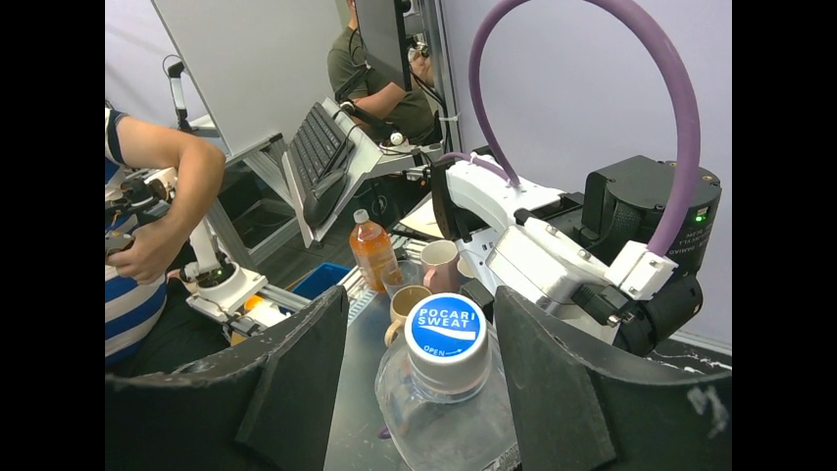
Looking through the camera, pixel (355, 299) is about 92.9 centimeters away.
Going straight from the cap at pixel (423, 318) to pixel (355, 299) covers 81.7 centimeters.
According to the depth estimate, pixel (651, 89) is 54.4 centimeters from the camera.
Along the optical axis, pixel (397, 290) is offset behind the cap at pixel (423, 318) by 70.4 centimeters.
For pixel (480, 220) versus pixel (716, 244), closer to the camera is pixel (480, 220).
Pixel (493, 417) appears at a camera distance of 13.9 centimeters.
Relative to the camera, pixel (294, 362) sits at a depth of 8.3 centimeters.
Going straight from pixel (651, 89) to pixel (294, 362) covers 63.0 centimeters.
